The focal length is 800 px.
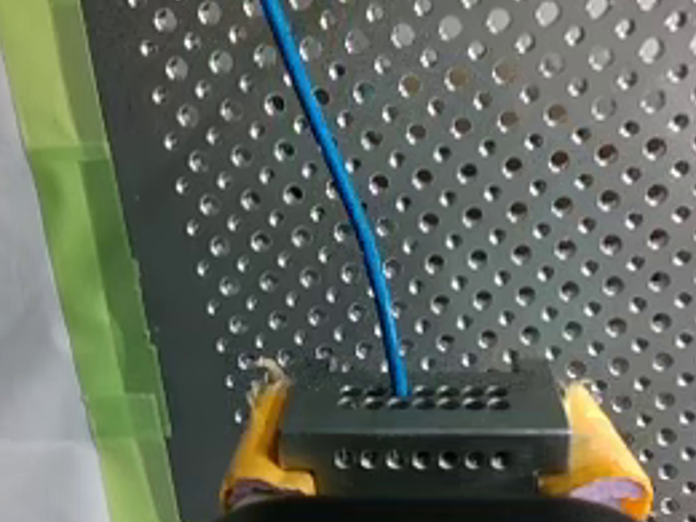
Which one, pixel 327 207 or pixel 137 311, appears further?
pixel 137 311

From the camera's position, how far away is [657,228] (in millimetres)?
347

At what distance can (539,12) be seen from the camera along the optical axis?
0.330 m

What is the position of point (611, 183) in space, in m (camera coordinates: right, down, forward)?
(0.114, -0.034, 0.344)

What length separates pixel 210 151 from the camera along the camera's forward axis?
0.369 meters

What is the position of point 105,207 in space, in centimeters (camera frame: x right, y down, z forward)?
(-11.2, -2.4, 38.6)

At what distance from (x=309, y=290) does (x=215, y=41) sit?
117 millimetres

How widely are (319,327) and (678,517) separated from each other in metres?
0.204

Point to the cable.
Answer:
[341, 186]

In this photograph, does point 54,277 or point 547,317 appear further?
point 54,277

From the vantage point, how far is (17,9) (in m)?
0.364

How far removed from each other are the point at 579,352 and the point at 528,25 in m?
0.148

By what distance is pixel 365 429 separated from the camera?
117 millimetres

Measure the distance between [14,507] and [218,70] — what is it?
10.65 inches

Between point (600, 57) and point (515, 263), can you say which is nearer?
point (600, 57)

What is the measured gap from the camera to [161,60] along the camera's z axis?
0.359 metres

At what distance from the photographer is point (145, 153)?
1.228 ft

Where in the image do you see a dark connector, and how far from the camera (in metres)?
(429, 413), 0.120 metres

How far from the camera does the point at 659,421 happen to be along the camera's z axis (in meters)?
0.375
